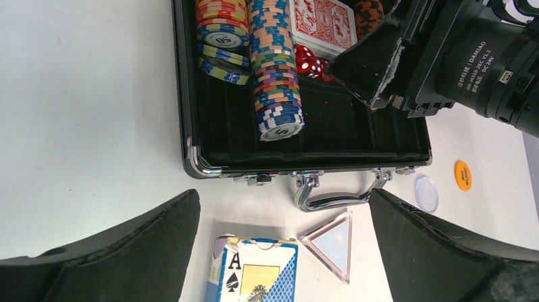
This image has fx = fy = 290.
Figure out the distance from the fingertips to the handle. Use inches. Answer in a sentence.
The gap from the gripper tips to the handle is around 6.5 inches.
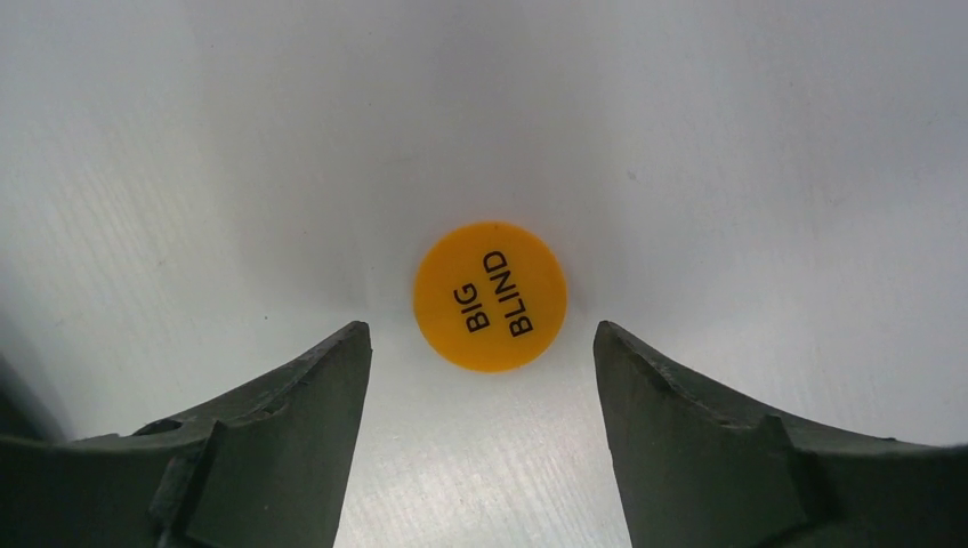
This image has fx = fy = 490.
Figure out the distance from the fingertips to the orange BIG BLIND disc. Use inches. Answer in a sentence.
The gap from the gripper tips to the orange BIG BLIND disc is around 0.6 inches.
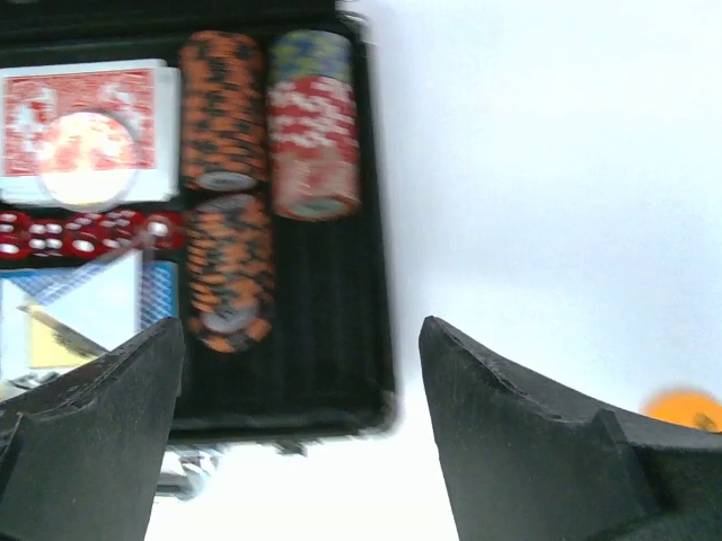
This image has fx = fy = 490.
Figure out the distance from the fingertips to the case at (x=298, y=391). Use inches. Answer in a sentence.
The gap from the gripper tips to the case at (x=298, y=391) is around 3.8 inches.
